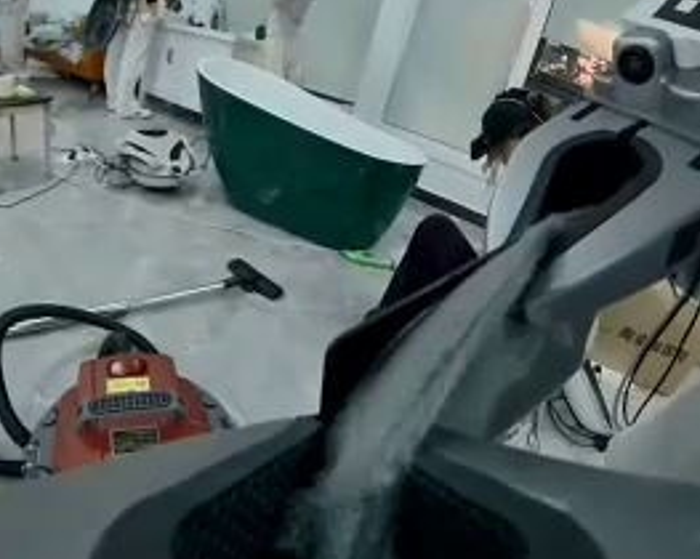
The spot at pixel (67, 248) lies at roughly 1.36m from the camera.
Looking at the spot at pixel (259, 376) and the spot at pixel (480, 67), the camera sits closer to the spot at pixel (259, 376).
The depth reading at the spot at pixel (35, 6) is 3.63m.
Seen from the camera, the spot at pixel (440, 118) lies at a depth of 2.74m.
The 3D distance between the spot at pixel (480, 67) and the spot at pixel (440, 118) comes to 0.46m.
